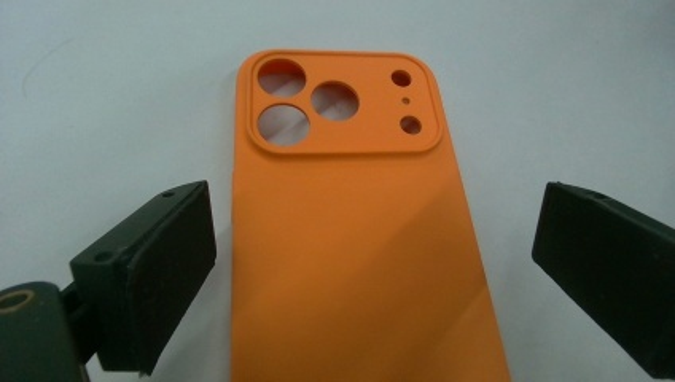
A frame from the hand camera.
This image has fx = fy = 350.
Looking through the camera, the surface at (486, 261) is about 0.119 meters away.
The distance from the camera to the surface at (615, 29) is 0.176 meters.
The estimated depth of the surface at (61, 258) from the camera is 0.102 meters.
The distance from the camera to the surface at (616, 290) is 0.073 meters.
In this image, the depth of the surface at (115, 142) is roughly 0.118 meters.
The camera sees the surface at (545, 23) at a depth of 0.172 meters.
